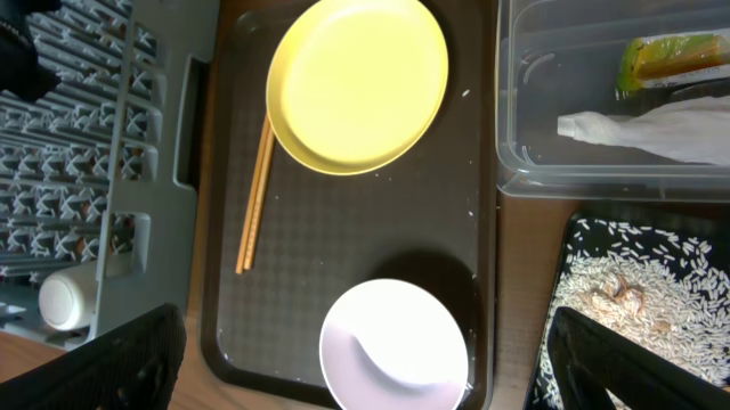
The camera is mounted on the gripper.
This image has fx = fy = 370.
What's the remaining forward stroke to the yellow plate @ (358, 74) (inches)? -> About 12.3 inches.
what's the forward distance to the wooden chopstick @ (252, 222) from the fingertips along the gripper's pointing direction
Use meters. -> About 0.276 meters.
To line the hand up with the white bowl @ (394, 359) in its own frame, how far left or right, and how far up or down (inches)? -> 1.1 inches to the right, 7.4 inches down.
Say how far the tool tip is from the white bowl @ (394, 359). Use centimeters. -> About 25.1 centimeters.
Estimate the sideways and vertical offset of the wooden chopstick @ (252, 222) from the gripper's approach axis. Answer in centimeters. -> 11.8 centimeters to the left, 11.0 centimeters down.
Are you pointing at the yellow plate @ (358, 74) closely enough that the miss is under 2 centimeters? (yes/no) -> No.
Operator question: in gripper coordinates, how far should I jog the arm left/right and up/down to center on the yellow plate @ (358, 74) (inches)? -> 0.2 inches to the left, 1.4 inches up.
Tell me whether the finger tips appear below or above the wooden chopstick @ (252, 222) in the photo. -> Below.
